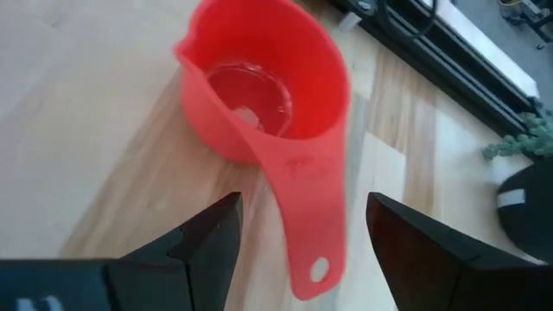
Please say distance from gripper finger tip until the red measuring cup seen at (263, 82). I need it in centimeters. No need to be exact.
8 cm.
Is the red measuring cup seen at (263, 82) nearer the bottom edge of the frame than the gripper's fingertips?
No.
